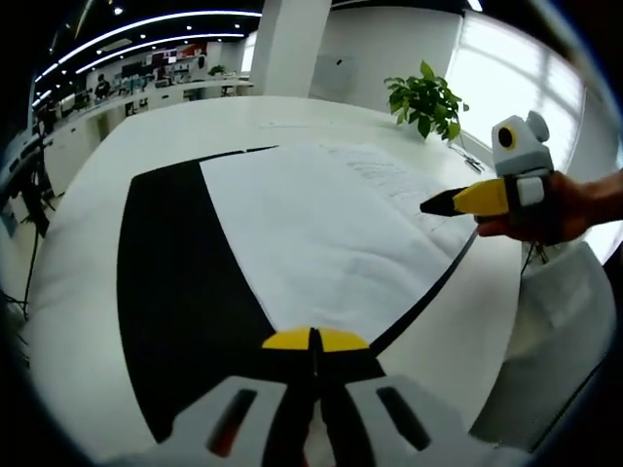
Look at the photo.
* **the surface at (269, 183) depth from viewpoint:** 233 millimetres
* **potted plant in frame:** yes
